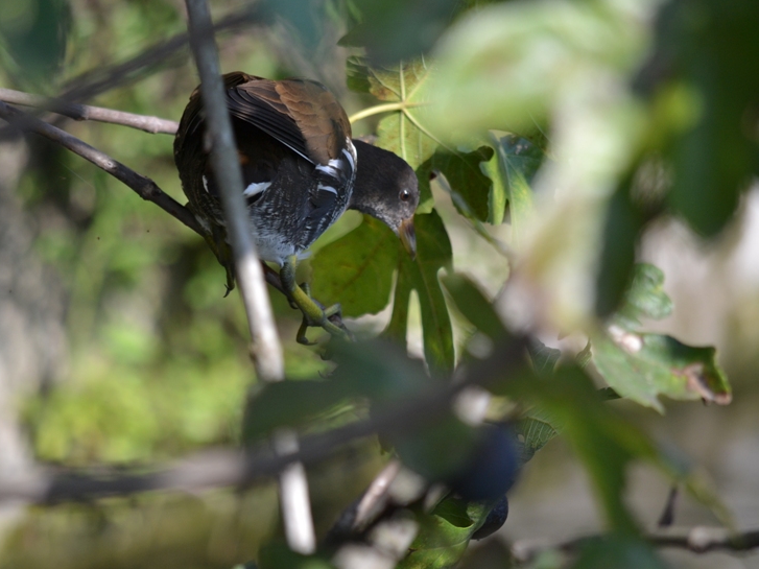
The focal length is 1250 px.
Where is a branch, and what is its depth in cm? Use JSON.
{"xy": [75, 109], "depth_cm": 94.0}
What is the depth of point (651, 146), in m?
0.548
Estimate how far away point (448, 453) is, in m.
0.574
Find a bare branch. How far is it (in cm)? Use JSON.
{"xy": [71, 145], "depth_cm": 90.8}
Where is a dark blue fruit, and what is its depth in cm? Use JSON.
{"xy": [489, 466], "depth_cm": 73.6}
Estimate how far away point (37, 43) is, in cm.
61.8
